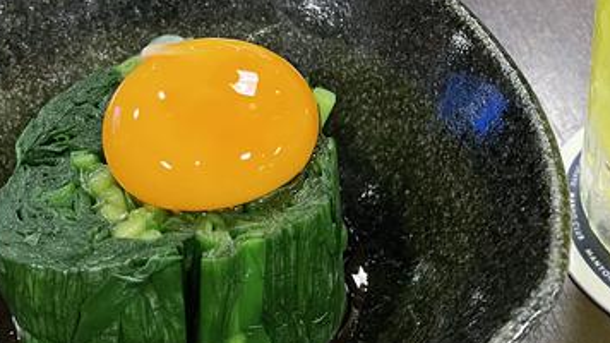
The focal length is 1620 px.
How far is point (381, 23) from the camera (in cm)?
38.2
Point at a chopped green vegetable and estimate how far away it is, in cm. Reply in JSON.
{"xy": [160, 275], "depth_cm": 31.5}
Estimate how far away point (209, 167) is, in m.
0.33
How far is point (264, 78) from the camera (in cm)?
34.0
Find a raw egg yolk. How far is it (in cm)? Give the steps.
Position in the image: (208, 126)
Endpoints: (101, 141), (316, 107)
Span in pixels = sqrt((316 - 101)**2 + (141 - 107)**2) = 218 px
Real span ~ 4.4 cm
Depth = focal length * real span / span in pixels = 1620 * 4.4 / 218 = 32.7 cm
